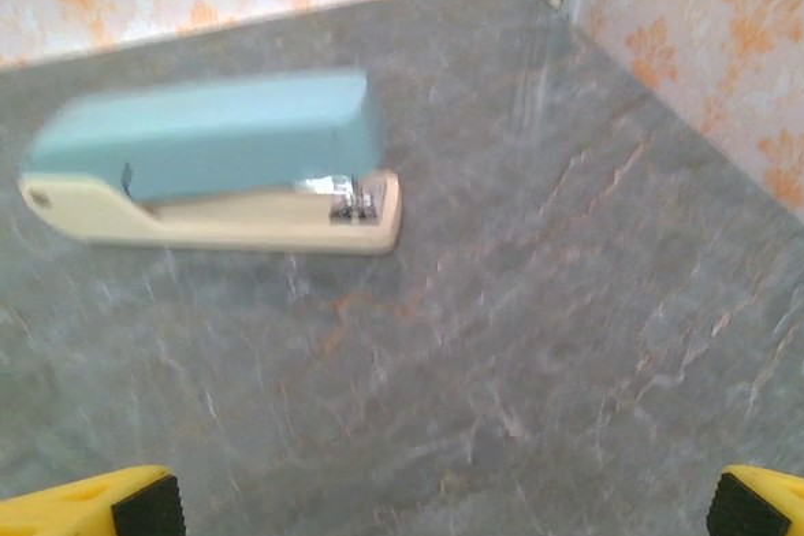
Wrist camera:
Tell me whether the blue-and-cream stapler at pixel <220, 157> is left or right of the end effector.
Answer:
From what I can see, left.
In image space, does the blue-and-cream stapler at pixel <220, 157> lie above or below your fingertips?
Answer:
In the image, the blue-and-cream stapler at pixel <220, 157> is above the fingertips.
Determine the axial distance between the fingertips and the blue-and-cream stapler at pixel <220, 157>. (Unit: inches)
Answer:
Around 5.3 inches forward.
